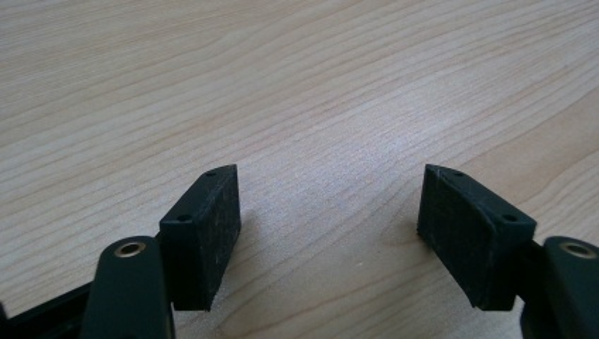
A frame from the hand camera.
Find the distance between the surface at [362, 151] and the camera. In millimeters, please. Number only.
124
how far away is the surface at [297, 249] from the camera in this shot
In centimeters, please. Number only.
10.5
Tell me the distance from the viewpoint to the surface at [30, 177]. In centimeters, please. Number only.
12.2
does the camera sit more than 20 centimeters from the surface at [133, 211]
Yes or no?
No
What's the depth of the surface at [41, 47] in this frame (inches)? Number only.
6.3
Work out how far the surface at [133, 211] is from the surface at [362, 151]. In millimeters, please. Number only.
91
